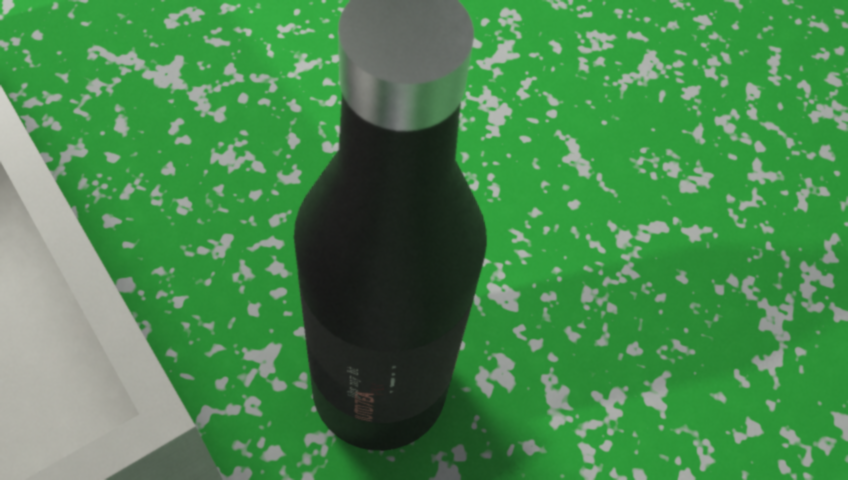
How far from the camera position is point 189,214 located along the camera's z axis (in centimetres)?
43.7

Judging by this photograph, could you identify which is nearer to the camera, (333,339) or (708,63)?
(333,339)

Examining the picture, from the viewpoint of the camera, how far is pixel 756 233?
453 millimetres

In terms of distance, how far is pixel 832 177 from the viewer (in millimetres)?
473

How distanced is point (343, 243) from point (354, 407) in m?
0.109

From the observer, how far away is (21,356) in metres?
0.394

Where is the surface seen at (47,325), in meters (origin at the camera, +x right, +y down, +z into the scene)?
(-0.167, 0.038, 0.402)

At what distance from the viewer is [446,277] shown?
263 millimetres

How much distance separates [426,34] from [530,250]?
251mm

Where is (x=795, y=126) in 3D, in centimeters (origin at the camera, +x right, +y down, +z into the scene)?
(20.0, -6.1, 48.7)

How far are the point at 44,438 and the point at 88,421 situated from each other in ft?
0.060

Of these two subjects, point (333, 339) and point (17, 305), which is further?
point (17, 305)

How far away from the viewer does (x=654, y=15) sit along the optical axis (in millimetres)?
519

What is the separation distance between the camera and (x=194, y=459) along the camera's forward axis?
28.9 cm

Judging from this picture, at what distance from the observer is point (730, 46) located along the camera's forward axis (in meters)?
0.512

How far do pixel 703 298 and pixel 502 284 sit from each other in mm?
97

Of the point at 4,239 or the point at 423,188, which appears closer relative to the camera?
the point at 423,188
